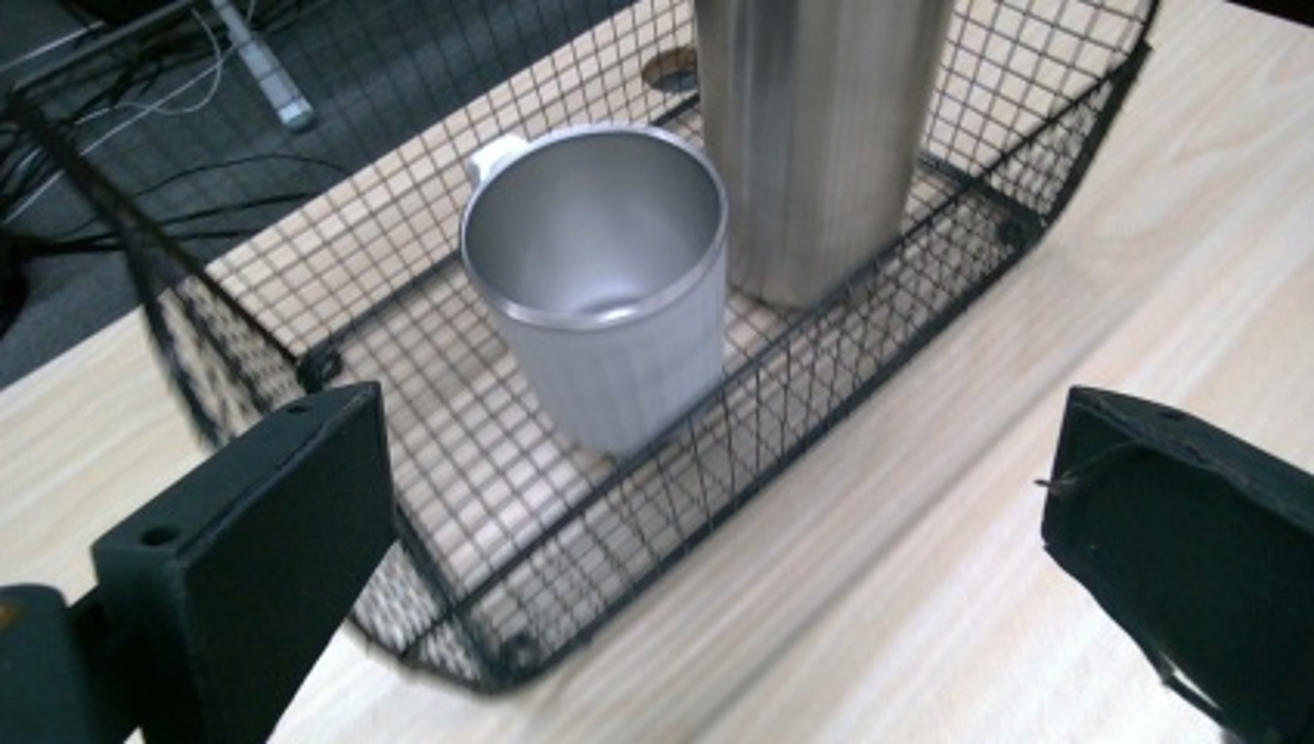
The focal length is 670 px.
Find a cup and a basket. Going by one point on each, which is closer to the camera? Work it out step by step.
Cup: at (596, 209), depth ≈ 26.5 cm
Basket: at (317, 292), depth ≈ 37.1 cm
Compare the depths: 26.5 < 37.1
Closer: cup
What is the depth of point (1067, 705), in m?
0.22
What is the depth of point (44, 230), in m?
1.47
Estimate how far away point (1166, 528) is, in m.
0.07
